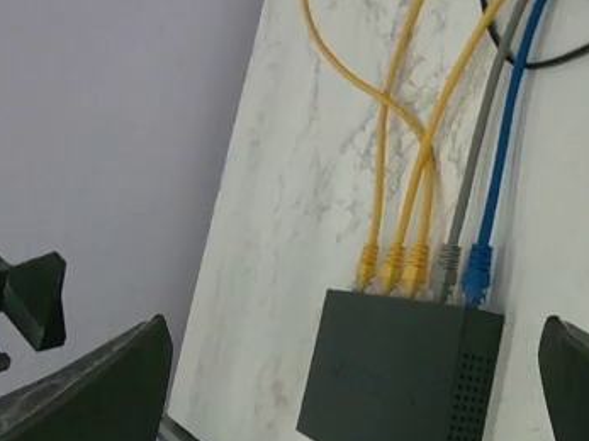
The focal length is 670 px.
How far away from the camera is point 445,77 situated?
43.9 cm

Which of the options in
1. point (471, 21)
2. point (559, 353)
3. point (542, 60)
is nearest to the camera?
point (559, 353)

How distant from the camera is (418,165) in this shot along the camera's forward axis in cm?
42.2

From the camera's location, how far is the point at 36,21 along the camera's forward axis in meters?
0.87

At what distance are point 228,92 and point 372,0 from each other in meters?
0.41

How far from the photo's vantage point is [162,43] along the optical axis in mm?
927

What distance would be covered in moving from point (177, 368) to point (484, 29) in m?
0.60

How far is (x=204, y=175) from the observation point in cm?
93.8

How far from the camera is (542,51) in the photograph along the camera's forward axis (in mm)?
354

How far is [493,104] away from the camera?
0.38 metres

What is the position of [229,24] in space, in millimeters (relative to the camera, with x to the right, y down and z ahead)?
(-89, -278, 964)

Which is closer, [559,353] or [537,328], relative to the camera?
[559,353]

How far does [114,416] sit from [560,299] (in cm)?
23.3

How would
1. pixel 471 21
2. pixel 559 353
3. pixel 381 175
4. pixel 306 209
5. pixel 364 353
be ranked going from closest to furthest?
pixel 559 353, pixel 364 353, pixel 471 21, pixel 381 175, pixel 306 209

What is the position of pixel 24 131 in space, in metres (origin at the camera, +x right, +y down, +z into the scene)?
(-0.329, -0.109, 0.854)

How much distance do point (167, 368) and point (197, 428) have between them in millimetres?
601

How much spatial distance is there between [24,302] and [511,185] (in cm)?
32.3

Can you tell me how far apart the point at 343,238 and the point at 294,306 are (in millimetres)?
87

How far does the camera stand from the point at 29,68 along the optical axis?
86.0cm

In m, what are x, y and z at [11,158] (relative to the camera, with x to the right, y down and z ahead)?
(-0.343, -0.075, 0.847)

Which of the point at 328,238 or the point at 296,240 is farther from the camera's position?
the point at 296,240

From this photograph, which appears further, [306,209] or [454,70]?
[306,209]

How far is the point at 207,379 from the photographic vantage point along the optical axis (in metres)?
0.73
